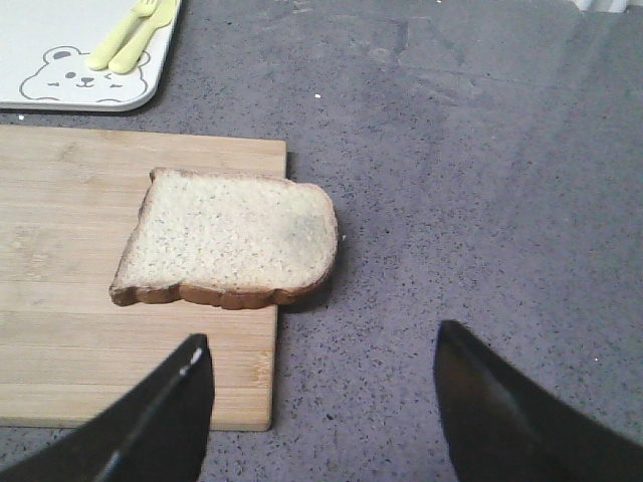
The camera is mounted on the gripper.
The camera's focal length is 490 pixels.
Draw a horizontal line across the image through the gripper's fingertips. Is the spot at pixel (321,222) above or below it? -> above
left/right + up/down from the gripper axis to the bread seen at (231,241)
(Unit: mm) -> left 63 mm, down 53 mm
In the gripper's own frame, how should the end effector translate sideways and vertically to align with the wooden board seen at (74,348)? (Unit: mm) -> left 148 mm, down 98 mm
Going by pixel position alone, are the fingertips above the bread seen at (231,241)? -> no
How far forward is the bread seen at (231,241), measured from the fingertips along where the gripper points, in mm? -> 209 mm
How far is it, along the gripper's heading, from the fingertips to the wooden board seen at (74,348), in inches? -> 6.0 in
